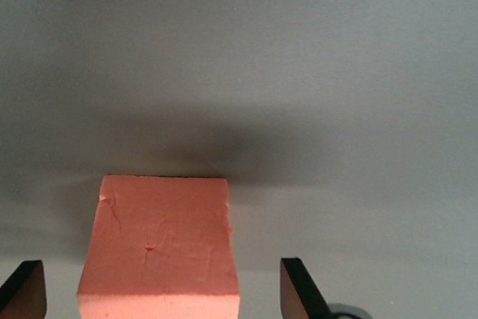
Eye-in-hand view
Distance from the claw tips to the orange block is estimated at 2.4 cm.
